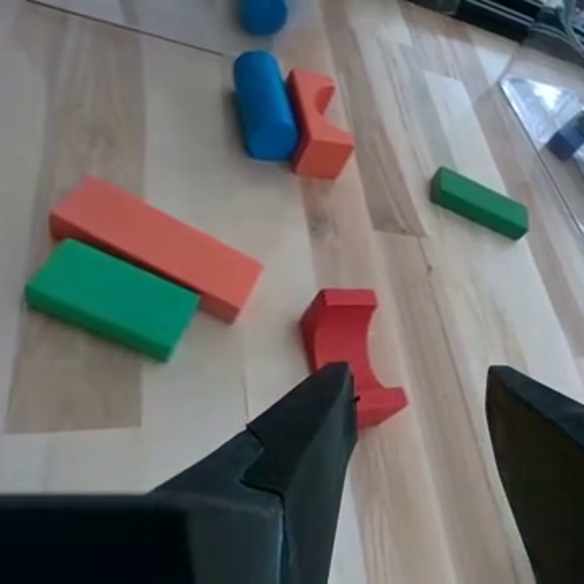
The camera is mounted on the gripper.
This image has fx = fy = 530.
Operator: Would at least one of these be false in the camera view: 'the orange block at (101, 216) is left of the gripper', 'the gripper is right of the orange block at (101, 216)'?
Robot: no
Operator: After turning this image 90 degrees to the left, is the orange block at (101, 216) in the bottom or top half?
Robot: bottom
